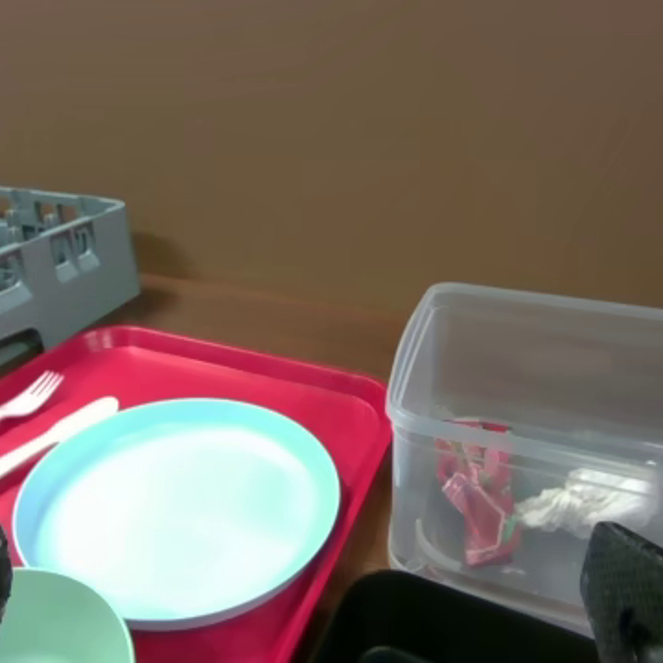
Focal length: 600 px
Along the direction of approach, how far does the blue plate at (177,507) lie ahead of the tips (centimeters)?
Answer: about 20.9 cm
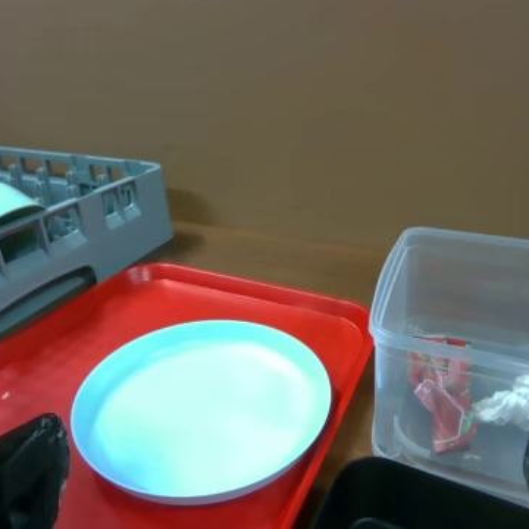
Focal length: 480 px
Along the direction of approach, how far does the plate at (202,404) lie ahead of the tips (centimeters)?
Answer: about 21.2 cm
